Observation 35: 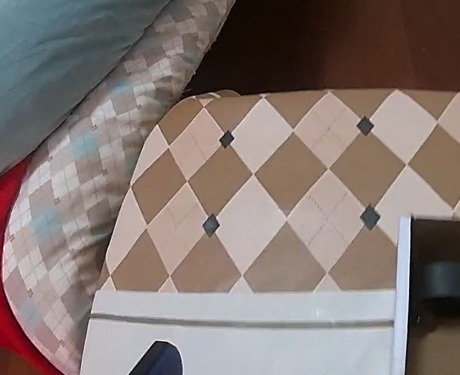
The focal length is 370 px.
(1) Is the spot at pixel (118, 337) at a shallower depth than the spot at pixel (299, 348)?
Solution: No
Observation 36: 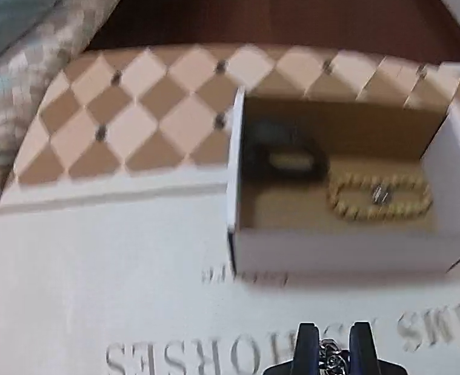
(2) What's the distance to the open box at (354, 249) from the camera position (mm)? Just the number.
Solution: 229
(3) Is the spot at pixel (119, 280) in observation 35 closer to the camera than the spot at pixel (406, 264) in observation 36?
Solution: No
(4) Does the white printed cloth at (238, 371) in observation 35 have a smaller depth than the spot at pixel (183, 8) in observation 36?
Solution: Yes
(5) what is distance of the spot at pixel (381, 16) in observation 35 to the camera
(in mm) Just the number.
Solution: 1048
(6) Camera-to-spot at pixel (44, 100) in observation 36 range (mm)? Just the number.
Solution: 396
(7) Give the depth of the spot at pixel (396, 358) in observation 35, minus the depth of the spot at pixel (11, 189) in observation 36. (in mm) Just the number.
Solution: -196
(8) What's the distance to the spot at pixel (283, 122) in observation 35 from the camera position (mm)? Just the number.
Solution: 318
